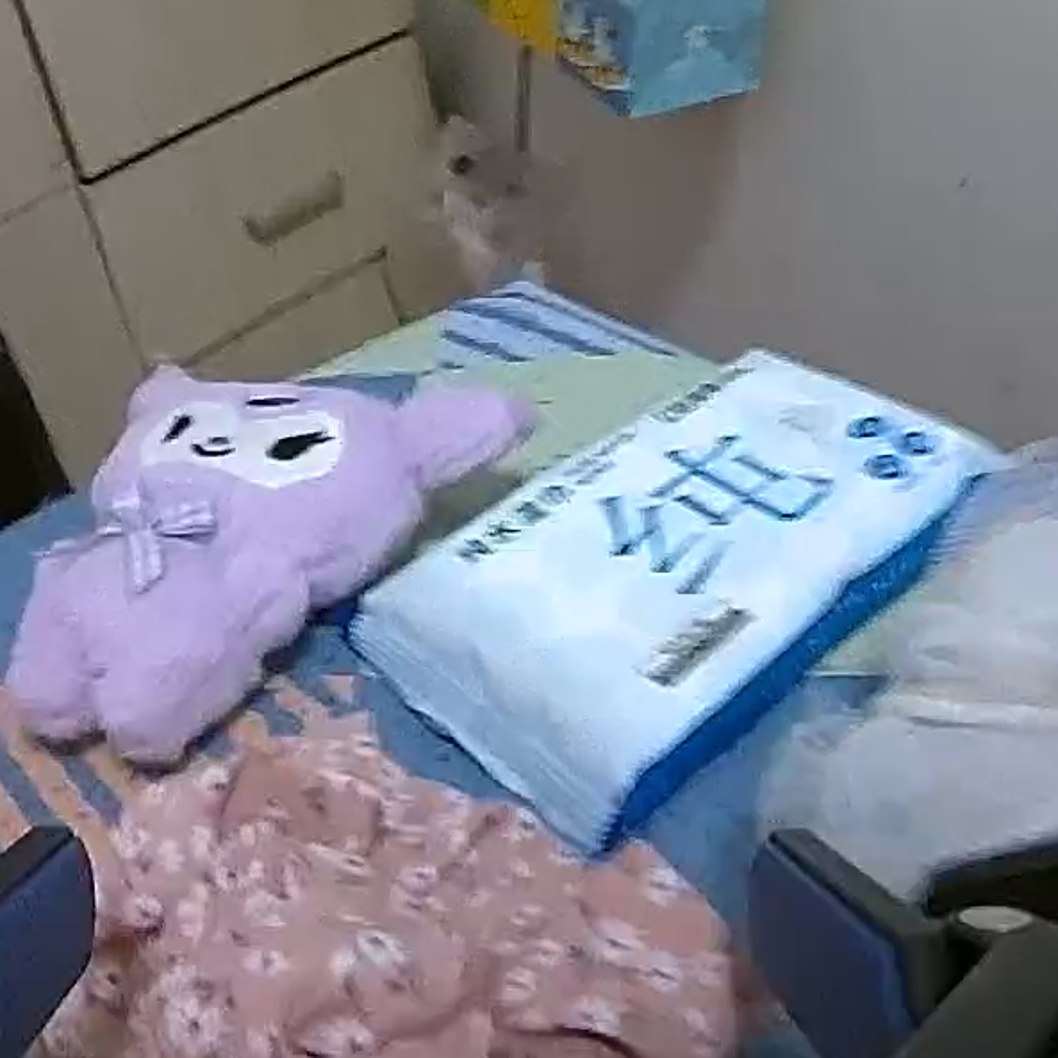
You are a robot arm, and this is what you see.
The real width of the plush toy is roughly 9.9 centimeters.
Checking the plush toy against the floral cloth, the farther from the camera turns out to be the plush toy.
